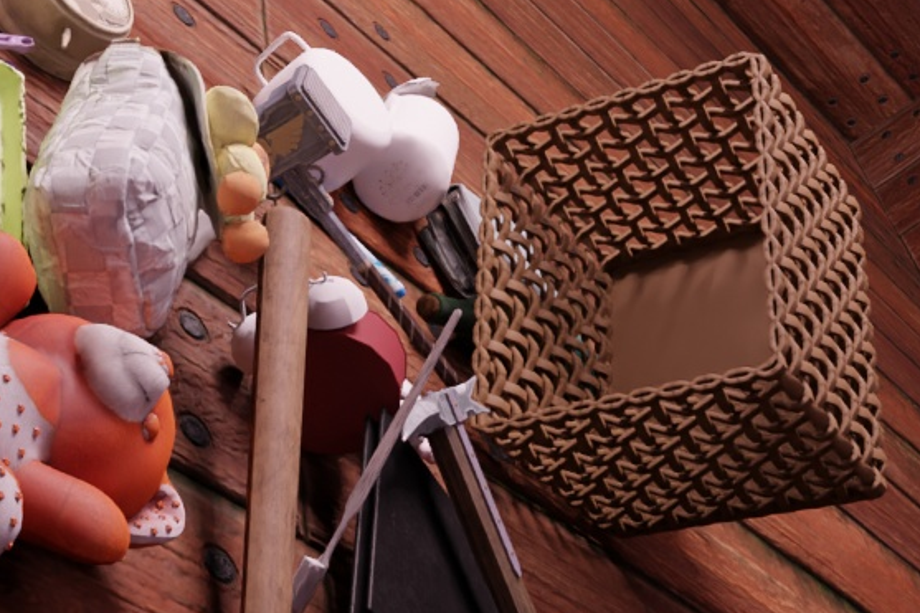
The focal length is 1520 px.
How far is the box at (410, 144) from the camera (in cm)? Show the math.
Edges: (437, 83), (381, 218)
Actual span ≈ 11.7 cm
Span in pixels = √((437 − 381)² + (218 − 83)²) = 146 px
Distance from the camera = focal length × actual span / span in pixels = 1520 × 11.7 / 146 = 121.8 cm
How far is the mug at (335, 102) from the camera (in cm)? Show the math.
Edges: (269, 44), (371, 161)
Actual span ≈ 11.5 cm
Span in pixels = √((371 − 269)² + (161 − 44)²) = 155 px
Distance from the camera = focal length × actual span / span in pixels = 1520 × 11.5 / 155 = 112.8 cm
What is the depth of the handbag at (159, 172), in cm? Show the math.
Edges: (141, 43), (142, 338)
Actual span ≈ 15.5 cm
Span in pixels = √((142 − 141)² + (338 − 43)²) = 295 px
Distance from the camera = focal length × actual span / span in pixels = 1520 × 15.5 / 295 = 79.9 cm
